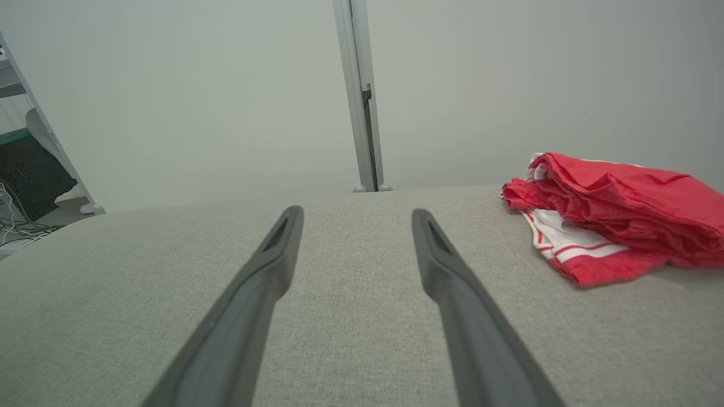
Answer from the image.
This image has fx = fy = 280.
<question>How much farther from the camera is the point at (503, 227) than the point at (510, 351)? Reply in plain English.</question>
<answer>Approximately 0.262 metres.</answer>
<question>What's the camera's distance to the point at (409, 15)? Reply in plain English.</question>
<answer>Close to 0.573 metres.</answer>
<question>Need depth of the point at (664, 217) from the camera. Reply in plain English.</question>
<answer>Its depth is about 0.208 metres.</answer>
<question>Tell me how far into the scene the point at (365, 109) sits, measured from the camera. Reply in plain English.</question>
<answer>Roughly 0.700 metres.</answer>
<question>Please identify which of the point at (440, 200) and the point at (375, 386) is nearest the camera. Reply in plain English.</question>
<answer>The nearer one is the point at (375, 386).</answer>
